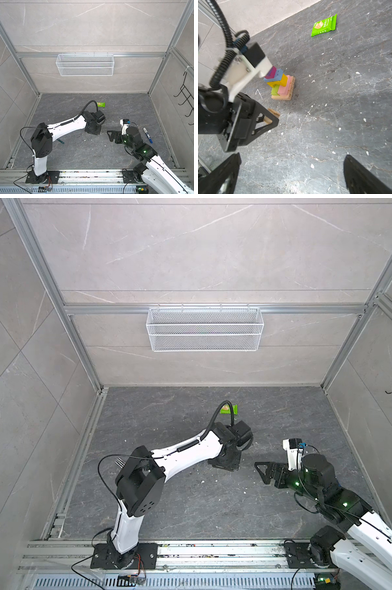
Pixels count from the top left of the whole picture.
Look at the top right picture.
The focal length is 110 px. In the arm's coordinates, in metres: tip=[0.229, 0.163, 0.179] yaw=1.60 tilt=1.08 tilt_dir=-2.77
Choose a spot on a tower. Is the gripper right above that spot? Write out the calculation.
Tower: at (282, 85)
Going straight down, the gripper lands at: (335, 160)
Error right in the image ≈ -0.111 m
Error up in the image ≈ 0.190 m
Image right, in the arm's axes = (cos(yaw), sin(yaw)) = (cos(1.60), sin(1.60)) = (-0.029, 1.000)
Image up, in the arm's axes = (-sin(yaw), cos(yaw)) = (-1.000, -0.029)
Move = error right × image right + error up × image up = -0.111 × (-0.029, 1.000) + 0.190 × (-1.000, -0.029) = (-0.187, -0.117) m
New position = tip + move = (0.229, 0.163) + (-0.187, -0.117) = (0.042, 0.046) m
Distance to move = √((-0.187)² + (-0.117)²) = 0.221 m
Lined up (within 0.02 m)? 0.221 ≥ 0.02, so no
